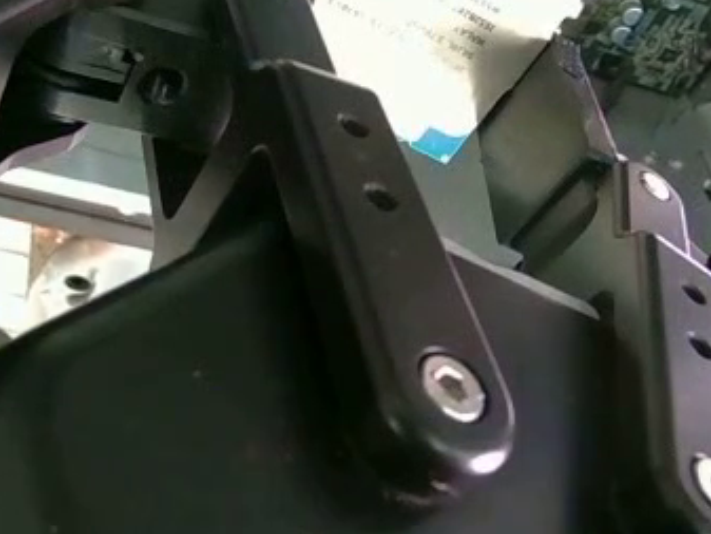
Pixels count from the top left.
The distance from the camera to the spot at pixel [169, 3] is 10.2 centimetres.
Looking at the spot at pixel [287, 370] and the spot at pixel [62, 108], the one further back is the spot at pixel [62, 108].
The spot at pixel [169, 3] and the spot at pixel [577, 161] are 5.9 centimetres apart.
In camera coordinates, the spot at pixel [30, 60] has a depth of 9.5 centimetres.
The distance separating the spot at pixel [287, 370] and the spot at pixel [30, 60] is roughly 5.5 centimetres.
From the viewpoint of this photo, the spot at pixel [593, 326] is 8.7 centimetres away.
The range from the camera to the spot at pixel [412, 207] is 7.6 centimetres.
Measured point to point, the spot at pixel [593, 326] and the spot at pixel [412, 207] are 2.5 centimetres apart.
